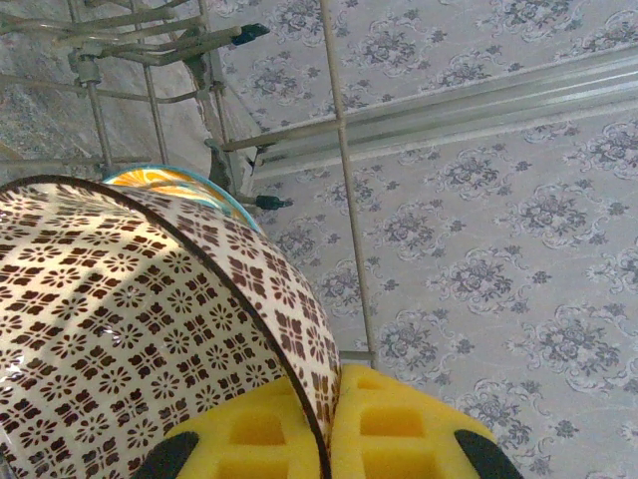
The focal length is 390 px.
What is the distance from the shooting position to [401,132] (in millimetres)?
434

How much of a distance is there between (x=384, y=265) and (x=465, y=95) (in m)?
0.20

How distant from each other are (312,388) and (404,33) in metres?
0.38

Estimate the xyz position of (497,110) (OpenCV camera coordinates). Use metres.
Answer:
(0.182, -0.133, 0.396)

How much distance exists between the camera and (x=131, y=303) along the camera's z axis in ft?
0.40

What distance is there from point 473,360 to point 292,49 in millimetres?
337

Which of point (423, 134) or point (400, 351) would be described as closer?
point (400, 351)

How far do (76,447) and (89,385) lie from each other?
0.73 inches

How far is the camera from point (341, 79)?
1.368 feet

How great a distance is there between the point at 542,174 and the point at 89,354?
384 millimetres

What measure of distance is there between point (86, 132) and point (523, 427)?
0.37 m

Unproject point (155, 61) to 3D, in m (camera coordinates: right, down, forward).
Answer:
(-0.108, -0.116, 0.252)

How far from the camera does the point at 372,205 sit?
1.401 ft

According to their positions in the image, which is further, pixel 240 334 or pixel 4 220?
pixel 240 334

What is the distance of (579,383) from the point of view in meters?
0.28

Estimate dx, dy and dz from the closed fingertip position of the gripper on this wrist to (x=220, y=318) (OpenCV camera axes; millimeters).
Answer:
(-32, -11, 26)

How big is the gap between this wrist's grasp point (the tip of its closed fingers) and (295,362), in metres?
0.03

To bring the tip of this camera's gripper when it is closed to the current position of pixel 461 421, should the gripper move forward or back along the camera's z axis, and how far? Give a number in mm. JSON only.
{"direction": "back", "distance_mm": 28}

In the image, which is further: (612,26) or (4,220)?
(612,26)

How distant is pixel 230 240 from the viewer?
73mm

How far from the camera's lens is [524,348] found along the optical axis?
305mm

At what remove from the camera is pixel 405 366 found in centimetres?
33.5

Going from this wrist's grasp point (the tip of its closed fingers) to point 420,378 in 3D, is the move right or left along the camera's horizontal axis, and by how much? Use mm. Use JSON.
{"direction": "right", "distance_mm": 83}

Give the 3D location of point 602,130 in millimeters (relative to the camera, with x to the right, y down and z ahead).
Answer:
(263, -102, 359)

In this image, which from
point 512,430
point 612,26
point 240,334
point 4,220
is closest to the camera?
point 4,220

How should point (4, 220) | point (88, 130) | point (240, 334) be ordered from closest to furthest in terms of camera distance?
1. point (4, 220)
2. point (240, 334)
3. point (88, 130)

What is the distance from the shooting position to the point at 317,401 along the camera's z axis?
0.07 meters
